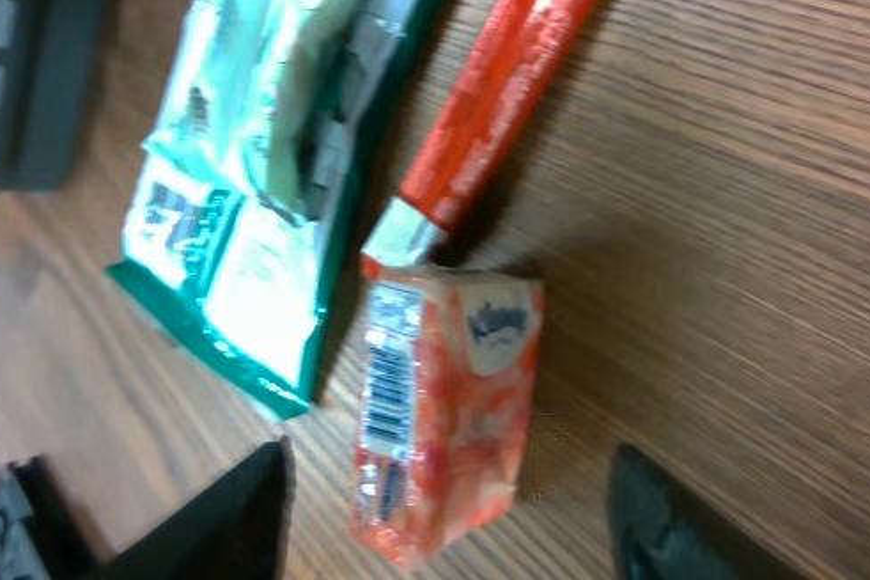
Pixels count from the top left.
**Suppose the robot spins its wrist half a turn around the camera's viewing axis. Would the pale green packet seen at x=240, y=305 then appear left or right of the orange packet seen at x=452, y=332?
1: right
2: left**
1: right

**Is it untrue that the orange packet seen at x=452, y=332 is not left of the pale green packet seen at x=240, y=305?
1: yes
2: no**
2: no

